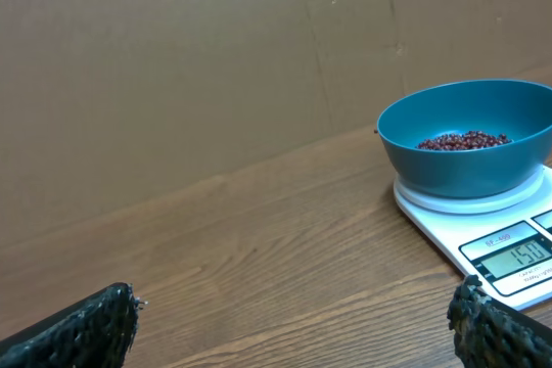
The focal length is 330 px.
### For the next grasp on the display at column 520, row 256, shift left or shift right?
right

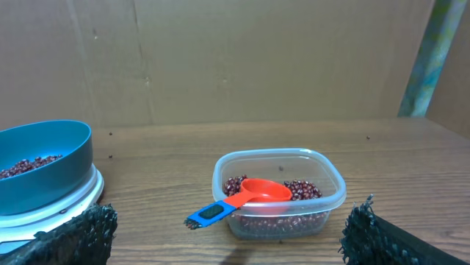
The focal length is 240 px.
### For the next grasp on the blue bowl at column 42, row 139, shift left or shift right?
left

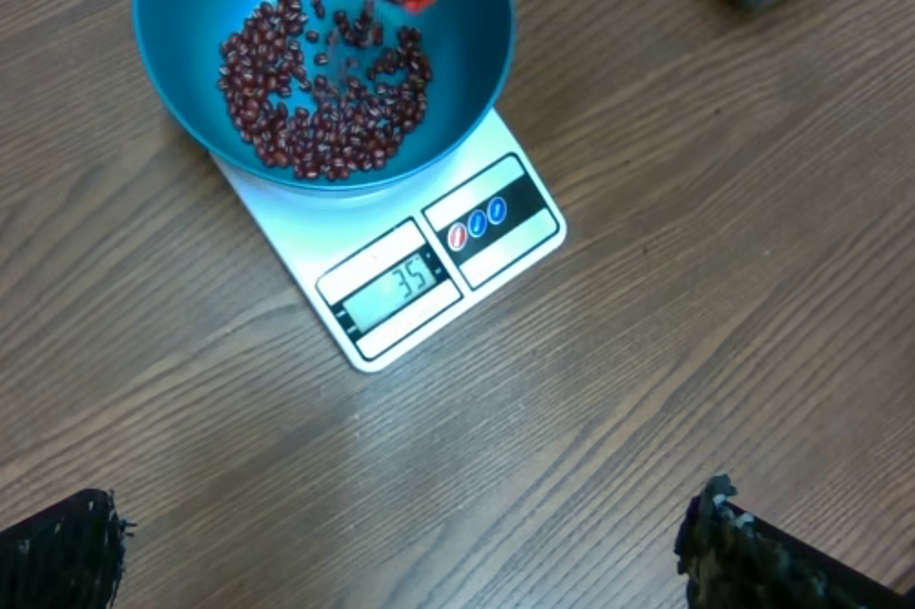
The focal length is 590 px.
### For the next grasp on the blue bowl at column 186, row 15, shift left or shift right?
left

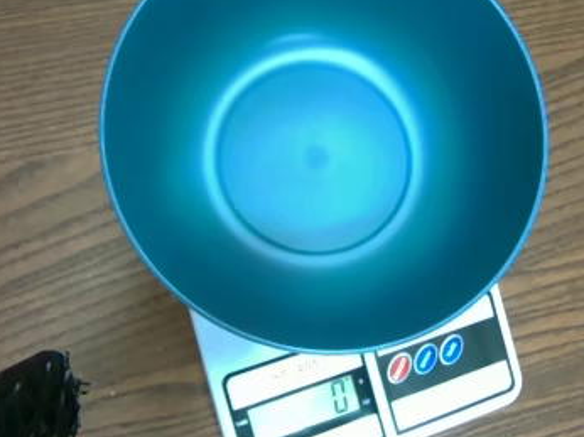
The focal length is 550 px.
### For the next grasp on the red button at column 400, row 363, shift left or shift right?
right

